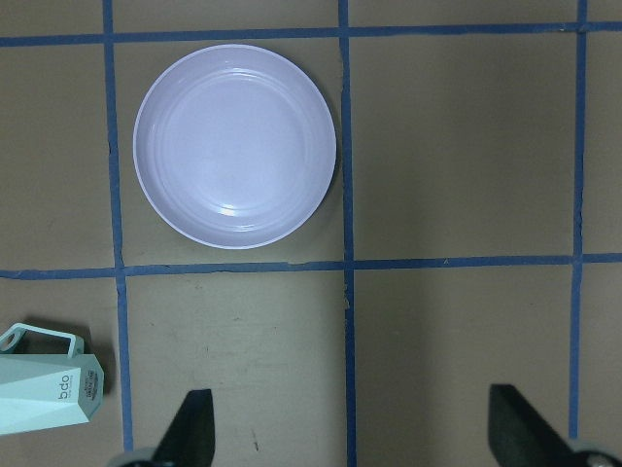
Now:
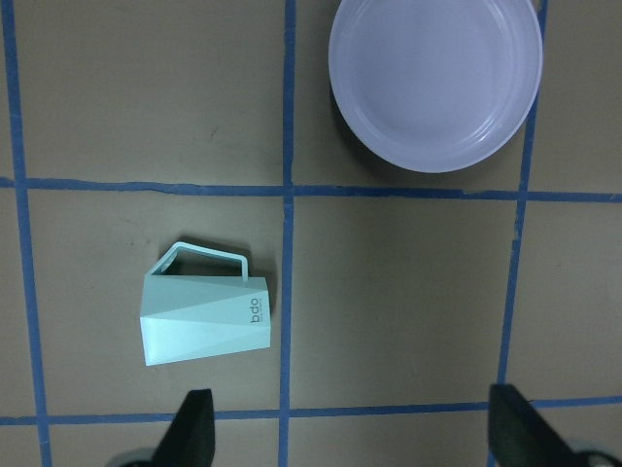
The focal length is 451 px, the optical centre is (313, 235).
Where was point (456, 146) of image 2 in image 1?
[269, 223]
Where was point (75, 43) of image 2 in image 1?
out of view
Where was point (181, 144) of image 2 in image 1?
[23, 236]
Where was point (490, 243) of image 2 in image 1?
[322, 313]
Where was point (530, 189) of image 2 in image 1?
[356, 258]
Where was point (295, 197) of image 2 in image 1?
[127, 277]
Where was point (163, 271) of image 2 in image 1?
[6, 350]
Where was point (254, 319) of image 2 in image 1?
[62, 396]
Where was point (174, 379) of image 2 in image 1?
[27, 452]
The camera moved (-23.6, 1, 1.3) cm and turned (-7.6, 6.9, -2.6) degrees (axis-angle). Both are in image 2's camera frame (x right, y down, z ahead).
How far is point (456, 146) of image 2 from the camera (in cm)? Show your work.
In image 1: (269, 223)
Lens distortion: small
Without the rotation = (269, 223) rotated by (7.6, -6.9, 2.6) degrees = (214, 158)
Parallax in x = 214 − 456 = -242 px
Pixels from centre = 214 − 313 = -99 px
Depth = (focal length × move right − pixels from centre × move ahead) ÷ parallax = (451 × (-23.6) − (-99) × 1.3) ÷ (-242) = (-10643.6 − (-128.7)) ÷ (-242) = -10514.9 ÷ (-242) = 43.4 cm
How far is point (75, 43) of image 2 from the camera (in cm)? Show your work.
In image 1: out of view, so can't triangulate
Depth ≈ 39.0 cm
